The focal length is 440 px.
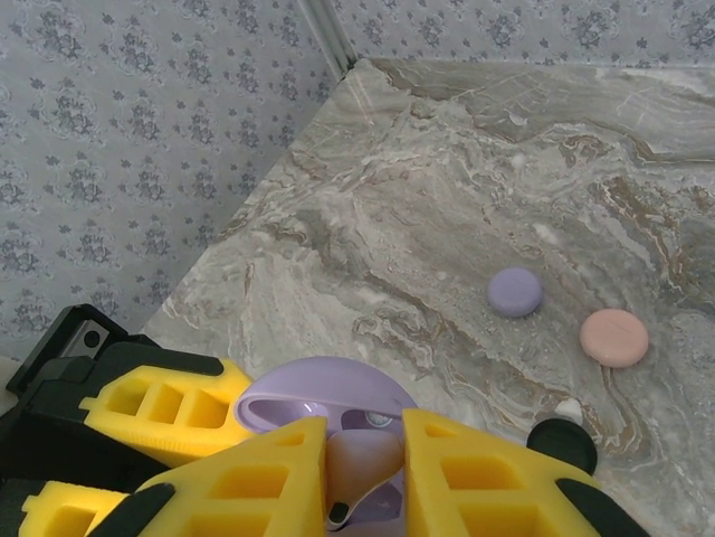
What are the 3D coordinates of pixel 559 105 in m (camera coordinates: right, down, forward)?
(0.244, -0.198, 0.530)

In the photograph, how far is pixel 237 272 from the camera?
59.6 centimetres

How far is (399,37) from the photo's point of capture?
70.5cm

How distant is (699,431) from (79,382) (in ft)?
1.272

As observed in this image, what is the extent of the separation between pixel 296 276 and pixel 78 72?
0.354 metres

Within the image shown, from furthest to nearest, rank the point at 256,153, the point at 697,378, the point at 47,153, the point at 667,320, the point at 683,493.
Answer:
the point at 256,153 → the point at 47,153 → the point at 667,320 → the point at 697,378 → the point at 683,493

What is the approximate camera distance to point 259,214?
2.116 feet

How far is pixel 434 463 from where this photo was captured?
69 millimetres

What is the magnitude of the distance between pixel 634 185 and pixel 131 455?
18.94 inches

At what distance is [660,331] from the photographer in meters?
0.357

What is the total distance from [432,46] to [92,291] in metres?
0.622

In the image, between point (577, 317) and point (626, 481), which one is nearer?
point (626, 481)

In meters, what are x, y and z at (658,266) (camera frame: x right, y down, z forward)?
(0.266, -0.001, 0.384)

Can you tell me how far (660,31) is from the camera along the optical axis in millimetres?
489

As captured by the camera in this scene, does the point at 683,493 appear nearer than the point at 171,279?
Yes

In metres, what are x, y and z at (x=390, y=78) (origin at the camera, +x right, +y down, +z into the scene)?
(0.049, -0.305, 0.701)

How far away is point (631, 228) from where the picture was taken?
0.413 metres

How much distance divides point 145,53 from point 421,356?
20.33 inches

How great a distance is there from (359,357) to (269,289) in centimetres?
16.6

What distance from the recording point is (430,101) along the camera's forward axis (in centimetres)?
63.1

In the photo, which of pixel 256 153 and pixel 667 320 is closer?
pixel 667 320

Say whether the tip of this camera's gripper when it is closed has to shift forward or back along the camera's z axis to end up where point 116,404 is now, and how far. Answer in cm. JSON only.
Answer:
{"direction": "forward", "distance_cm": 2.6}

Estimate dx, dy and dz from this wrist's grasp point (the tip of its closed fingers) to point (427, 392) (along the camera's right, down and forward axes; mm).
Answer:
(62, 80, 314)

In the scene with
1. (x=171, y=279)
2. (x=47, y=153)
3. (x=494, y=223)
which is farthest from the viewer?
(x=171, y=279)

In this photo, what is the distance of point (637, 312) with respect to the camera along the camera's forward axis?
372mm

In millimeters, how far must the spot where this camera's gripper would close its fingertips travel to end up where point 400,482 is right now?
17

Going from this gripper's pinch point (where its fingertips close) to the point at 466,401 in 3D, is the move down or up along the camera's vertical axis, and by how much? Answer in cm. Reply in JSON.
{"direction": "down", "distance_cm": 8.3}
